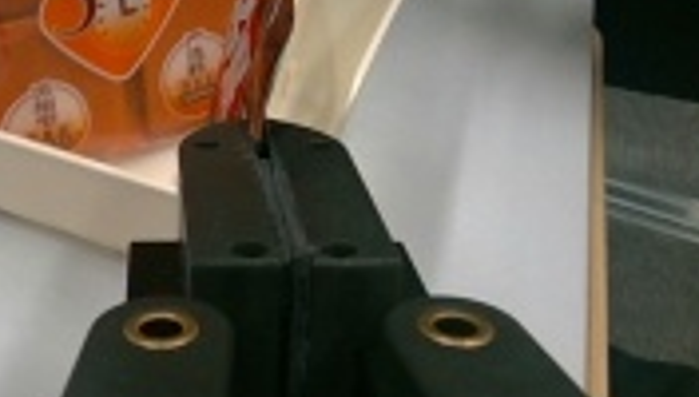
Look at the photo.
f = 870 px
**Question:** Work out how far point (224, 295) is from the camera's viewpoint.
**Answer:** 87 millimeters.

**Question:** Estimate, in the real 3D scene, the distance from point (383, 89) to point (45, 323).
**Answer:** 207 millimeters.

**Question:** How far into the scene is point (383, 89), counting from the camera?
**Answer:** 428 millimeters.

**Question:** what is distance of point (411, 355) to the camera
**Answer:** 77 millimeters.

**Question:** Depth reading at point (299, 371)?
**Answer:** 90 millimeters.

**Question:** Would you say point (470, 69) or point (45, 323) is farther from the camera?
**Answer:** Point (470, 69).

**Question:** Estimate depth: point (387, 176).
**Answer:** 384 millimeters.

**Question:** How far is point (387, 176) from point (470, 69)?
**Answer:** 100 millimeters.

